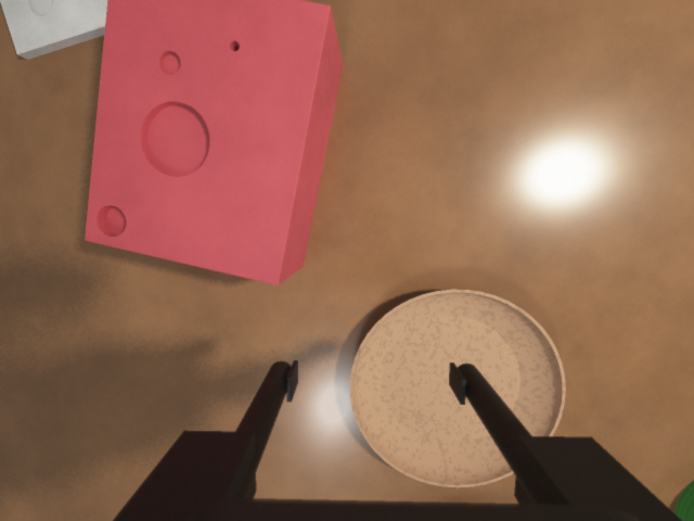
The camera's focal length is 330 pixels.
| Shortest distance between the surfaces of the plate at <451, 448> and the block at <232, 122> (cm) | 7 cm |
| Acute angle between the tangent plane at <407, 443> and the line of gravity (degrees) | 64° |
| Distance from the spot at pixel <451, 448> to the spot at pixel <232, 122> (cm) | 29 cm |
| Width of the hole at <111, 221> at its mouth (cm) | 2 cm |
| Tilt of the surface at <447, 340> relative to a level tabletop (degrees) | 0° |
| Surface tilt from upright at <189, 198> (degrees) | 90° |
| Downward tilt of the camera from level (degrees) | 81° |
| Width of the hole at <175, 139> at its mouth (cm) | 4 cm |
